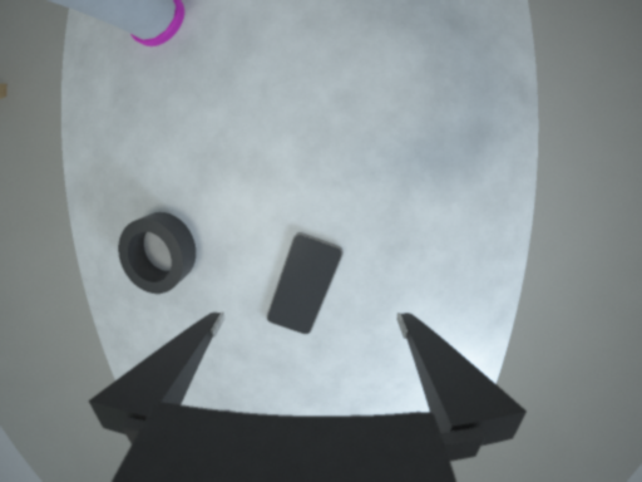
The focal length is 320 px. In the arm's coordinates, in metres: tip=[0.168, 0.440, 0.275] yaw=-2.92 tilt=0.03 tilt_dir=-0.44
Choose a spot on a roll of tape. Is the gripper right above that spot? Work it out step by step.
Roll of tape: pixel (141, 261)
Spot straight below the gripper: (324, 214)
Error right in the image ≈ -0.284 m
Error up in the image ≈ -0.062 m
Image right, in the arm's axes = (cos(yaw), sin(yaw)) = (cos(-2.92), sin(-2.92)) = (-0.976, -0.220)
Image up, in the arm's axes = (-sin(yaw), cos(yaw)) = (0.220, -0.976)
Move = error right × image right + error up × image up = -0.284 × (-0.976, -0.220) + (-0.062) × (0.220, -0.976) = (0.264, 0.123) m
Goal = tip + move = (0.168, 0.440) + (0.264, 0.123) = (0.432, 0.563) m
Distance to move = √(0.264² + 0.123²) = 0.291 m
Lined up (within 0.02 m)? 0.291 ≥ 0.02, so no
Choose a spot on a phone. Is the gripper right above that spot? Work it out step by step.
Phone: pixel (304, 283)
Spot straight below the gripper: (324, 214)
Error right in the image ≈ -0.031 m
Error up in the image ≈ -0.097 m
Image right, in the arm's axes = (cos(yaw), sin(yaw)) = (cos(-2.92), sin(-2.92)) = (-0.976, -0.220)
Image up, in the arm's axes = (-sin(yaw), cos(yaw)) = (0.220, -0.976)
Move = error right × image right + error up × image up = -0.031 × (-0.976, -0.220) + (-0.097) × (0.220, -0.976) = (0.009, 0.101) m
Goal = tip + move = (0.168, 0.440) + (0.009, 0.101) = (0.177, 0.541) m
Distance to move = √(0.009² + 0.101²) = 0.101 m
Lined up (within 0.02 m)? 0.101 ≥ 0.02, so no
